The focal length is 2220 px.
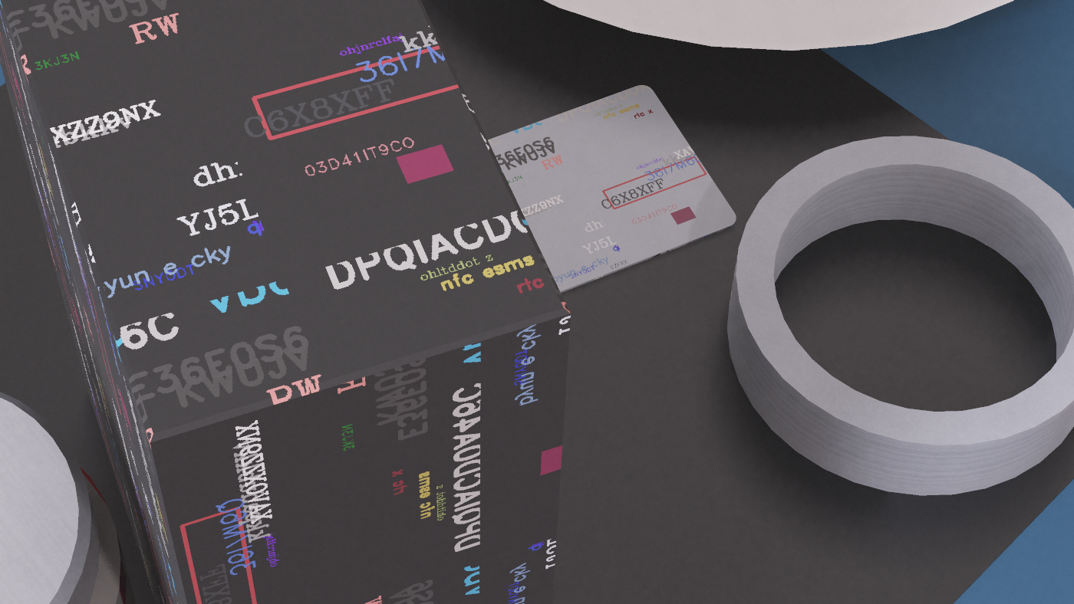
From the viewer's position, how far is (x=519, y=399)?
33.9cm

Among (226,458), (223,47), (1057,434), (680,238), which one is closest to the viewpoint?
(226,458)

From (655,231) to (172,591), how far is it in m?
0.23

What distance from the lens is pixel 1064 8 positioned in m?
0.64

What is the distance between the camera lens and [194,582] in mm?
346

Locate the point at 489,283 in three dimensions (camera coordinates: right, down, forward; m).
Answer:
(-0.007, -0.003, 0.327)

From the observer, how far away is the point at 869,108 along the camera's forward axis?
62.0cm

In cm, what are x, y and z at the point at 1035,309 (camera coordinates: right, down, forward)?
(13.1, 0.2, 58.2)

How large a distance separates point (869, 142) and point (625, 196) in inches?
2.63

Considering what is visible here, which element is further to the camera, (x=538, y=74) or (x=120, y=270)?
(x=538, y=74)

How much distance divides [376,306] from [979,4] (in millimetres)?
337

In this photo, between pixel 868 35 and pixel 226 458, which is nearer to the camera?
pixel 226 458

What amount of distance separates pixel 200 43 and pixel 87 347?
0.12 meters

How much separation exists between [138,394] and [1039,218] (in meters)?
0.32

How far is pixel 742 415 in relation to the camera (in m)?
0.56

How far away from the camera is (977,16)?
0.64 m

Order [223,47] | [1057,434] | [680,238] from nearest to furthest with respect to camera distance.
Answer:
[223,47] < [1057,434] < [680,238]

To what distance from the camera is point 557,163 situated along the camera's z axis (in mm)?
605

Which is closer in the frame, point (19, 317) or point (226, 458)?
point (226, 458)

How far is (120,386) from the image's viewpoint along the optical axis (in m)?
0.35

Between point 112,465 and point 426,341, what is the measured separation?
24.0cm

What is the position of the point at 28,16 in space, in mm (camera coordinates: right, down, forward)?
(-81, -46, 354)

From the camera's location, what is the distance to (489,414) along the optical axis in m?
0.34
